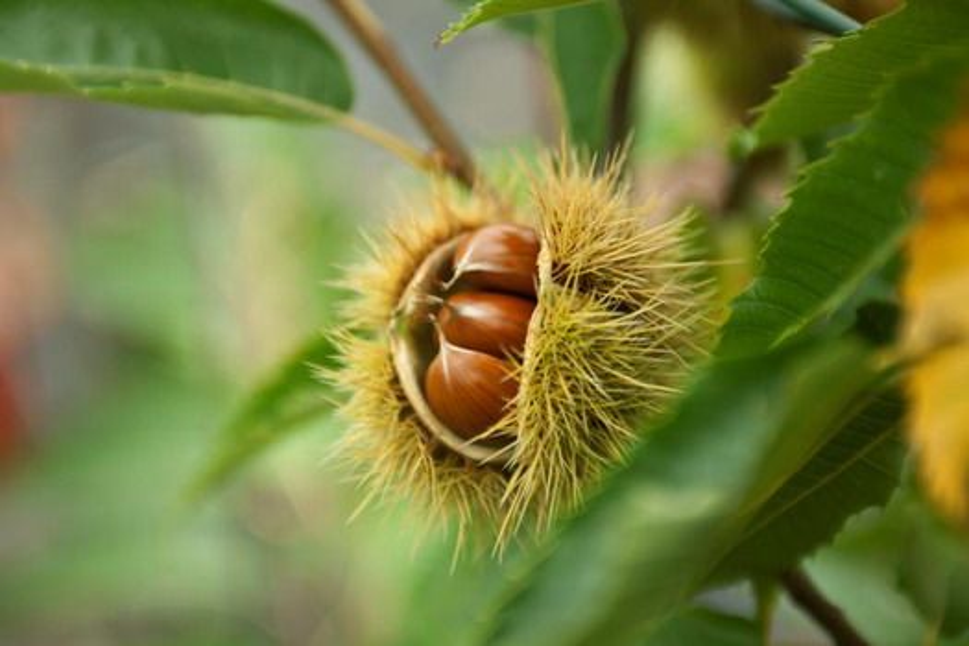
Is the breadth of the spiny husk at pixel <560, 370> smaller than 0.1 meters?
yes
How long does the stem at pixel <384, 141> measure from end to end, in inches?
1.0 inches
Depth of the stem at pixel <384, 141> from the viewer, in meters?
0.446 meters
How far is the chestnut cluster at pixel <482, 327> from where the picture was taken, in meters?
0.387 meters
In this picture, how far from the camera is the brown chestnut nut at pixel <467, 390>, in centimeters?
38.3 centimeters
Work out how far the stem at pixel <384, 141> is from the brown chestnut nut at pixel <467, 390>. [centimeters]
8.3 centimeters
